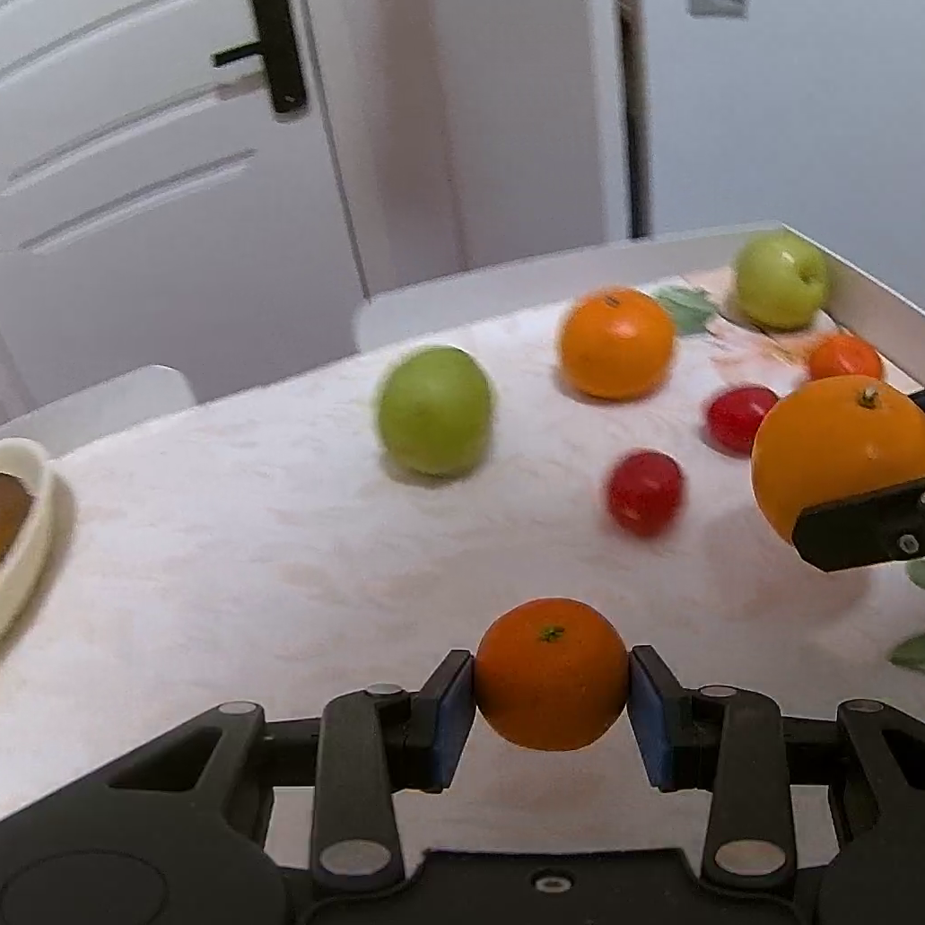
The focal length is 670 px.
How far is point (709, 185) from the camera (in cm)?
43.6
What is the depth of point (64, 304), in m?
0.972
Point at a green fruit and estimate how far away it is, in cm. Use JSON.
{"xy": [435, 399], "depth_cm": 25.8}
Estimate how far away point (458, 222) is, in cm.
115.7
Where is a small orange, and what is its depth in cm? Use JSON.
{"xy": [550, 667], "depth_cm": 13.1}
